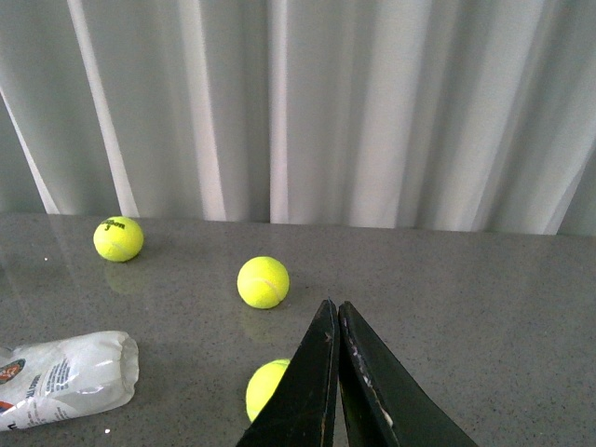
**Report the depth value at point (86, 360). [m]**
0.346 m

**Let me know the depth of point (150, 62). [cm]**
58.6 cm

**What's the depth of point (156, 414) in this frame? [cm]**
36.4 cm

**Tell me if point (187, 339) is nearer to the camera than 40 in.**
yes

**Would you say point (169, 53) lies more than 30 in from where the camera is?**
no

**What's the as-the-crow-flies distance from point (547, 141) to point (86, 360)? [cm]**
74.9 cm

